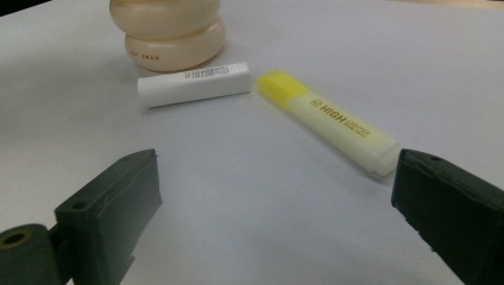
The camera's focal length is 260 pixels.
Q1. The white tube: how wide in inches?
A1. 0.9 inches

Q2. what depth is the white tube at
(Unit: inches)
A2. 7.9 inches

Q3. Work out which of the cup and the yellow highlighter is closer to the camera.
A3. the yellow highlighter

Q4. What's the 3D distance the white tube at pixel (194, 84) to the yellow highlighter at pixel (332, 121) in inches?
A4. 4.2 inches

Q5. Actual length of the white tube, please. (Unit: inches)
A5. 3.4 inches

